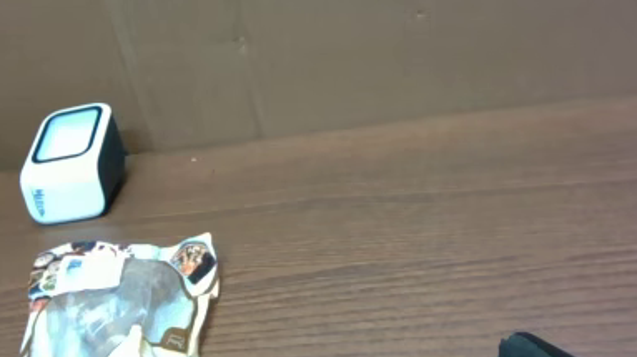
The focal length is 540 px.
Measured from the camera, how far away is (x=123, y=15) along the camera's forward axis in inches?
23.45

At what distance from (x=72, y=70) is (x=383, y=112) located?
38.5cm

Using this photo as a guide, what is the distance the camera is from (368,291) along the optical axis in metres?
0.384

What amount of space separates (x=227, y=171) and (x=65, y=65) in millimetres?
257

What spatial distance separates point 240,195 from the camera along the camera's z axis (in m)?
0.539

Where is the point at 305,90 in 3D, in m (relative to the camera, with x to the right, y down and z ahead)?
(-0.017, -0.102, 0.623)

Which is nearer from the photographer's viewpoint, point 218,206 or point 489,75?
point 218,206

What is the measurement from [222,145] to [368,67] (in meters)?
0.199

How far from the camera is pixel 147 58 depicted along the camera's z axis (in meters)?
0.621

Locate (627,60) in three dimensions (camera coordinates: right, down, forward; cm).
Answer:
(30.3, -11.8, 57.8)

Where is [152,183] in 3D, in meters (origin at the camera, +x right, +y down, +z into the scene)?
(-0.191, 0.006, 0.599)

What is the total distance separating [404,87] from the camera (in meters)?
0.612

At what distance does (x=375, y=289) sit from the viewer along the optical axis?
15.15 inches

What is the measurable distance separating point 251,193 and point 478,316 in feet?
0.841

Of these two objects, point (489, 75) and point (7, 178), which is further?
point (7, 178)

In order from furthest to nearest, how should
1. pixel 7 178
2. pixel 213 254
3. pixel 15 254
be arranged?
1. pixel 7 178
2. pixel 15 254
3. pixel 213 254

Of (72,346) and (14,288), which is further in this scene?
(14,288)

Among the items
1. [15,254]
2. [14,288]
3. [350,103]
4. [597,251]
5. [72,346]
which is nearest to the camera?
[72,346]

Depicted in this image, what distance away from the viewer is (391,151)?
0.567 m

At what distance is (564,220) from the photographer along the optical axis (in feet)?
1.387

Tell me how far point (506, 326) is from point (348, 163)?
0.836 feet

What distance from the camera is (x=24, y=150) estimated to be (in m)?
0.707

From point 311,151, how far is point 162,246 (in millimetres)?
202
